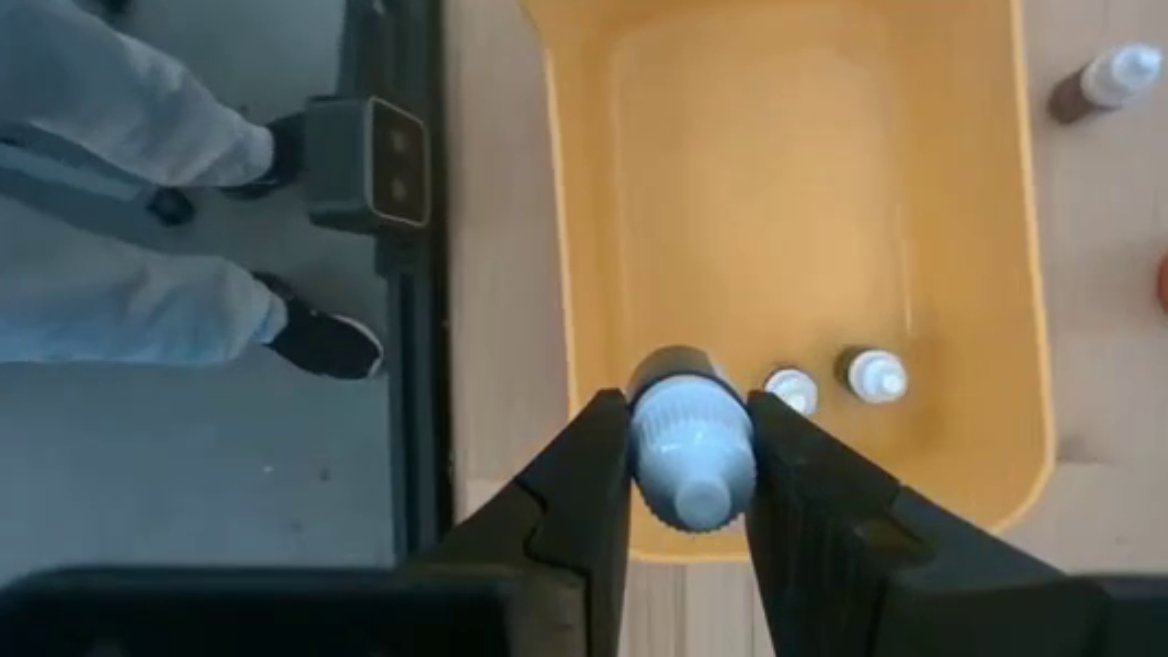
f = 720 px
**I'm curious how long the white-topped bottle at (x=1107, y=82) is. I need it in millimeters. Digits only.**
42

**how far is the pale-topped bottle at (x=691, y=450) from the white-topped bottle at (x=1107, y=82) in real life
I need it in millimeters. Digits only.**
227

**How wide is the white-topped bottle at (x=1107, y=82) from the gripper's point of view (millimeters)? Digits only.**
18

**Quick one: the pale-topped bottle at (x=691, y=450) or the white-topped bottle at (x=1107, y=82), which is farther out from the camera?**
white-topped bottle

